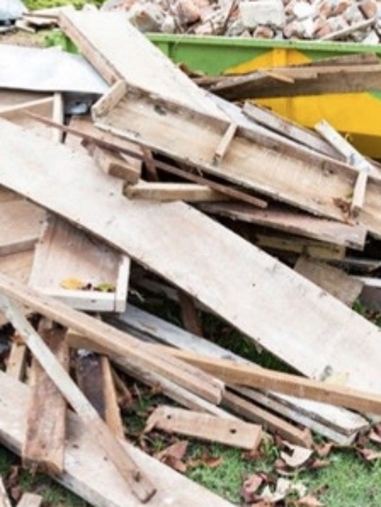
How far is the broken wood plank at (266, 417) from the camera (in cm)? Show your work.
Opposite edges: (223, 395), (312, 445)
Real span ≈ 40.7 cm
Span in the image = √((312 - 223)² + (445 - 395)²) = 102 px
Focal length ≈ 750 px
Distance = focal length · real span / span in the image = 750 · 40.7 / 102 = 299.3 cm
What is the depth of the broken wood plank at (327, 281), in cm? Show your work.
Opposite edges: (298, 257), (359, 296)
Real span ≈ 34.9 cm
Span in the image = √((359 - 298)² + (296 - 257)²) = 72 px
Distance = focal length · real span / span in the image = 750 · 34.9 / 72 = 363.5 cm
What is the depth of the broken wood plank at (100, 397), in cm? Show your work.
Opposite edges: (98, 353), (116, 436)
Real span ≈ 34.1 cm
Span in the image = √((116 - 98)² + (436 - 353)²) = 85 px
Distance = focal length · real span / span in the image = 750 · 34.1 / 85 = 300.9 cm
